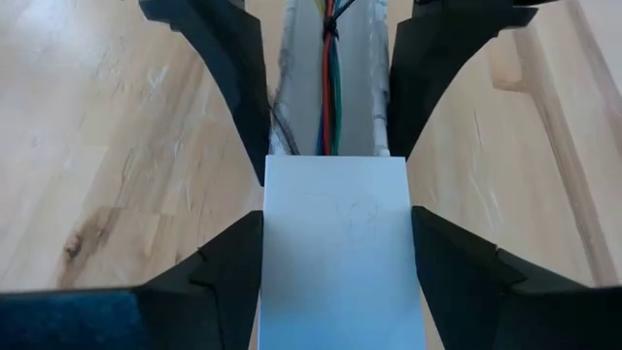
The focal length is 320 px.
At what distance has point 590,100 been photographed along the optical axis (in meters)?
0.205

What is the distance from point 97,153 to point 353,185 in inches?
5.57

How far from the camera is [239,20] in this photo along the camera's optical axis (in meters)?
0.095

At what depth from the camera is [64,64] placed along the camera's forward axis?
187 millimetres

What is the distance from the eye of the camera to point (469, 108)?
0.641 ft

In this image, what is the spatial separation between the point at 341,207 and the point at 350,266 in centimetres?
1.7

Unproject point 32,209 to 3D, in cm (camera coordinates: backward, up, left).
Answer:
(-15.0, -1.6, 13.1)

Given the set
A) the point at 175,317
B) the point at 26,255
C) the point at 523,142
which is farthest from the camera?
the point at 523,142

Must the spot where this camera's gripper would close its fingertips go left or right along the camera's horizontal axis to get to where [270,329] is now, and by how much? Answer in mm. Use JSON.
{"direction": "left", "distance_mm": 20}

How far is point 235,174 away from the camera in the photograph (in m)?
0.165

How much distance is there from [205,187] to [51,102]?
0.104 metres

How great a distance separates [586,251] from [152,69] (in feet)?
0.851

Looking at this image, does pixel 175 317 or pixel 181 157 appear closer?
pixel 175 317

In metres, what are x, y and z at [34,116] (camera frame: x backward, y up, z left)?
(-0.171, 0.032, 0.149)

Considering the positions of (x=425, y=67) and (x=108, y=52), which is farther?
(x=108, y=52)

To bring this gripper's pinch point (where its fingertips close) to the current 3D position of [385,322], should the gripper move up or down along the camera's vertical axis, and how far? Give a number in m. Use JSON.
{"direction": "down", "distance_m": 0.022}

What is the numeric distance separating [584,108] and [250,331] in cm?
24.1

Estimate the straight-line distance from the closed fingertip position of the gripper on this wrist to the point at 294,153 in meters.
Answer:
0.030

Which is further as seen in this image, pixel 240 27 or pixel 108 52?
pixel 108 52

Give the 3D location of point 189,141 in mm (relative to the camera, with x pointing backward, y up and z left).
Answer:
(-171, 19, 64)

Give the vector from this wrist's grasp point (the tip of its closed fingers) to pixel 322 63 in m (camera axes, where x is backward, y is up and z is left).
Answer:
(-0.018, 0.063, 0.005)

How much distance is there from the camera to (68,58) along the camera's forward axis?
0.189 meters

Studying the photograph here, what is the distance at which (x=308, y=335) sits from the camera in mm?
85

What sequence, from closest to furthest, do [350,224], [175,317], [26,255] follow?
[175,317] → [350,224] → [26,255]

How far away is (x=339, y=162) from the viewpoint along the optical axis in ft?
0.330

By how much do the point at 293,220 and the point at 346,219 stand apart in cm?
1.6

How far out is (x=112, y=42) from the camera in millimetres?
198
